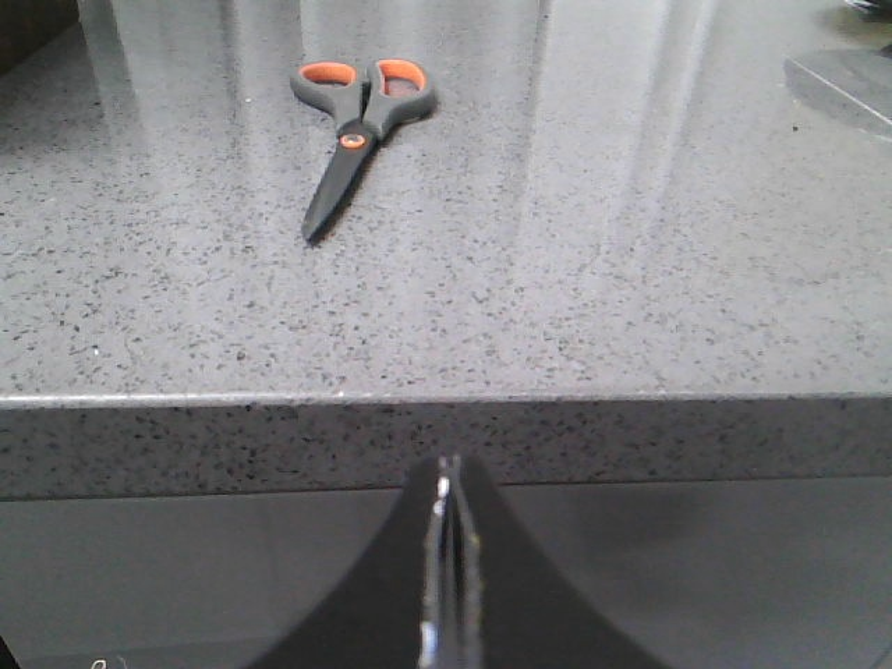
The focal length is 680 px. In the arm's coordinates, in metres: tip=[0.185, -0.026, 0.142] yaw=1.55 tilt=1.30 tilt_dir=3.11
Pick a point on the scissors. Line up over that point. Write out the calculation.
Scissors: pixel (367, 112)
Spot straight below the gripper: (449, 631)
Offset right in the image: about -0.035 m
Offset up in the image: about 0.259 m
Image right, in the arm's axes = (cos(yaw), sin(yaw)) = (cos(1.55), sin(1.55)) = (0.021, 1.000)
Image up, in the arm's axes = (-sin(yaw), cos(yaw)) = (-1.000, 0.021)
Move = offset right * image right + offset up * image up = -0.035 * (0.021, 1.000) + 0.259 * (-1.000, 0.021) = (-0.260, -0.030) m
Goal = tip + move = (0.185, -0.026) + (-0.260, -0.030) = (-0.075, -0.056) m
Distance to move = sqrt((-0.260)^2 + (-0.030)^2) = 0.262 m
Lined up before the move (within 0.02 m)? 0.262 >= 0.02, so no
